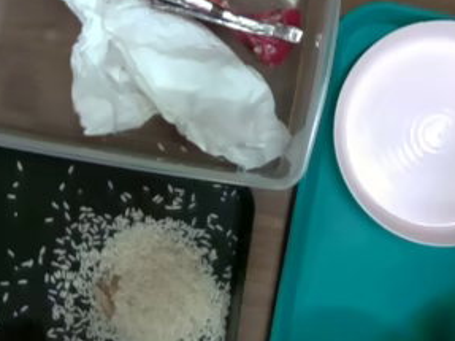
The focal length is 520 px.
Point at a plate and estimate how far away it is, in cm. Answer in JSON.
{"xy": [443, 111], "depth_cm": 44.4}
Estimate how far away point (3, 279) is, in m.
0.408
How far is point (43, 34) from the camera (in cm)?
42.0
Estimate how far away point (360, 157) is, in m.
0.435
